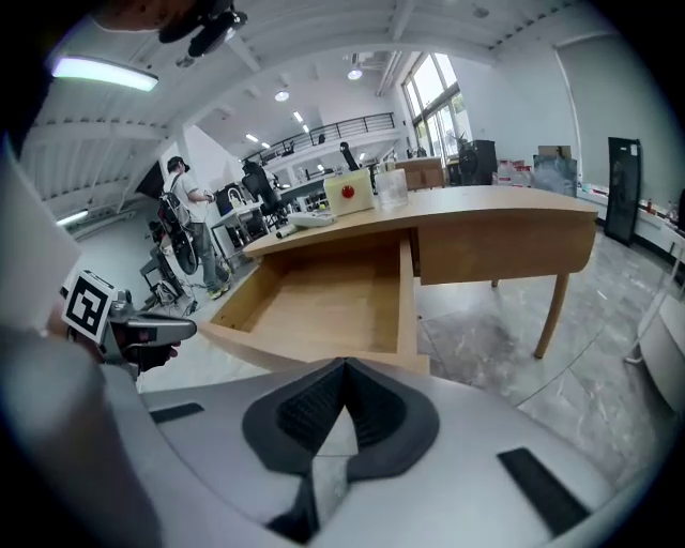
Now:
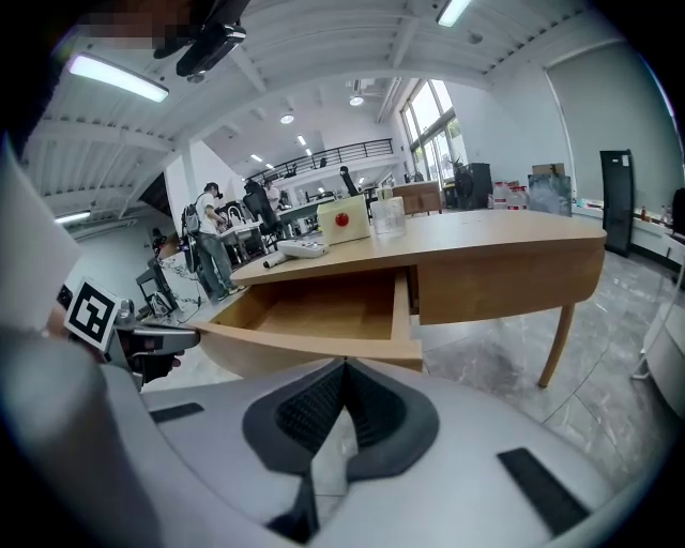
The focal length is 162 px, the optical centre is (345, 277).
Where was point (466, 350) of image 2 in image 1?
[465, 320]
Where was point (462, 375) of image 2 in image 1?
[462, 342]
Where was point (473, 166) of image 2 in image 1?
[478, 143]
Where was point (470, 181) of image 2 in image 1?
[474, 158]
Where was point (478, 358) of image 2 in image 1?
[477, 328]
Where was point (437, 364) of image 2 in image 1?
[438, 332]
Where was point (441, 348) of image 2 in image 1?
[442, 318]
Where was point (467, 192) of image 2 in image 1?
[471, 169]
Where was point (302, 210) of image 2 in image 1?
[302, 188]
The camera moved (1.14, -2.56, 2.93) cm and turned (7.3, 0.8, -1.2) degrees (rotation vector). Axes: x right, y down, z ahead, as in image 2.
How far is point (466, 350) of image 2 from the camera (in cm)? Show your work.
Same point in image 1: (465, 320)
Lens distortion: too large to triangulate
Depth ≈ 49.4 cm
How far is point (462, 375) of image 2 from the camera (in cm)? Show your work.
Same point in image 1: (462, 342)
Lens distortion: too large to triangulate
Depth ≈ 41.5 cm
